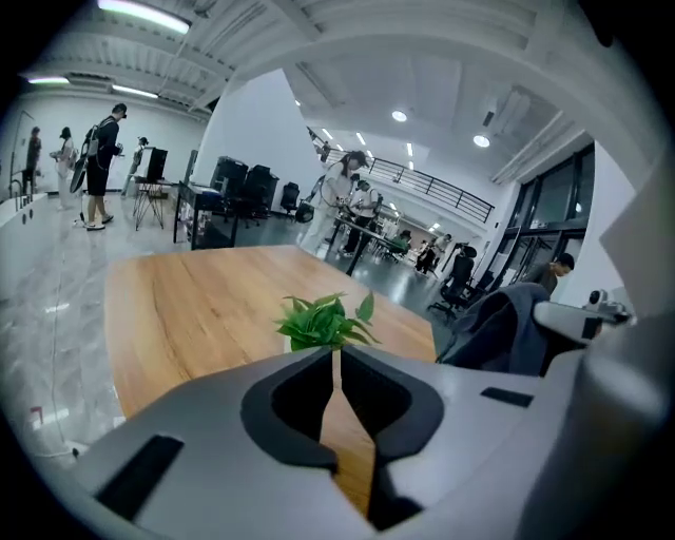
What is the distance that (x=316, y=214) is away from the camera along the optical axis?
1972 mm

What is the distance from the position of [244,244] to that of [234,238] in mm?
368

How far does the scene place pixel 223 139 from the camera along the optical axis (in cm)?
197.6

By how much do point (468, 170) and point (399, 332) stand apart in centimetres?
727.8

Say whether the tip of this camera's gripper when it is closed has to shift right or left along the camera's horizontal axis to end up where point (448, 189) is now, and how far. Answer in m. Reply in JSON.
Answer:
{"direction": "right", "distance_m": 4.272}

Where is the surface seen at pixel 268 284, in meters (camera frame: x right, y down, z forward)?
(-0.264, 0.060, 0.575)

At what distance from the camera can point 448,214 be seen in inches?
204.76

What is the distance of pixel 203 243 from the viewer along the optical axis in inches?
55.74

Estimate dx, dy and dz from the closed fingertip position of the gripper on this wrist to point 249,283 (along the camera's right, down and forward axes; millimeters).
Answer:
(-326, -1, 419)

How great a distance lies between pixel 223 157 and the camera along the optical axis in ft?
6.94

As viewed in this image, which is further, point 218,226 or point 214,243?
point 218,226

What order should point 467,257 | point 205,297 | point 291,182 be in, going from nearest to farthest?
point 205,297
point 467,257
point 291,182

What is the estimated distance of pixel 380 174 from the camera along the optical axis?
226.38 inches

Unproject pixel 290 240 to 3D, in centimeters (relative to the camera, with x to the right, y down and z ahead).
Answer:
(-89.9, -52.7, 293.1)

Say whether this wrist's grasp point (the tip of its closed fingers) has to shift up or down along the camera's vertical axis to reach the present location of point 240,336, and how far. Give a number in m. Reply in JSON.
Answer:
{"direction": "down", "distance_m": 0.111}

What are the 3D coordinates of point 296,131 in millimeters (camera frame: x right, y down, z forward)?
(-1127, -3791, 3504)

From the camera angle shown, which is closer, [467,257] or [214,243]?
[214,243]

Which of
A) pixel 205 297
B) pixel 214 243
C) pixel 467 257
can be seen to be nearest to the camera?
pixel 205 297

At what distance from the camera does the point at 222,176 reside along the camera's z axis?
219.9 cm

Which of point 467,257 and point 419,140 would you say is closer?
point 467,257

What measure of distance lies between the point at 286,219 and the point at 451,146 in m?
6.36

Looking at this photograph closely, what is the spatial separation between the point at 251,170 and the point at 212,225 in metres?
1.48

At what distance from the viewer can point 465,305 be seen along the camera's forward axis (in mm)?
2038

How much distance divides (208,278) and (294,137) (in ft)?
15.99

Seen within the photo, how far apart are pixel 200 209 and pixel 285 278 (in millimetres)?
1294

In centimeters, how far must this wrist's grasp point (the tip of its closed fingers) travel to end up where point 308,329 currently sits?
19.8

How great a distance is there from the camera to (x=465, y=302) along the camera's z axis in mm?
2032
